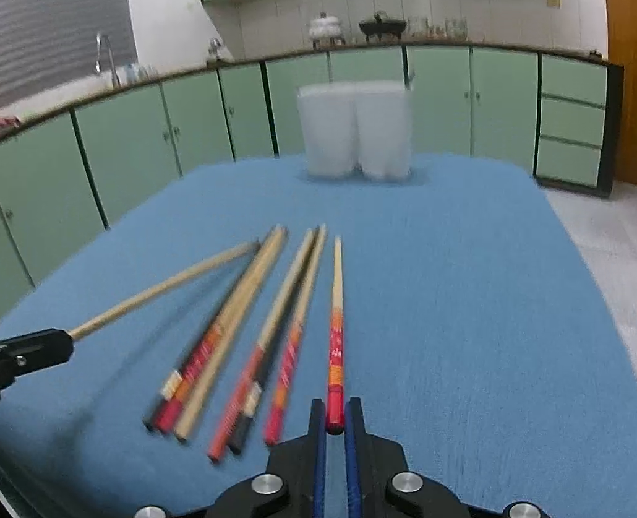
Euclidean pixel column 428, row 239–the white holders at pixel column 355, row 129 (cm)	22.0
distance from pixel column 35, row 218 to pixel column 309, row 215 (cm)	136.3
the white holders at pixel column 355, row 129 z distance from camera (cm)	48.2
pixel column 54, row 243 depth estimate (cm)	128.5
